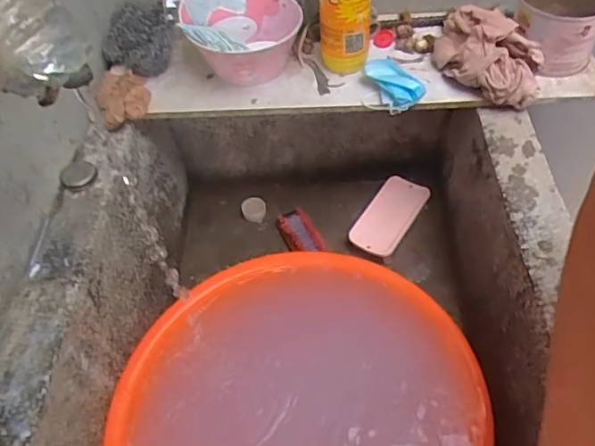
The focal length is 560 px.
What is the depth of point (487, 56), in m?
0.60
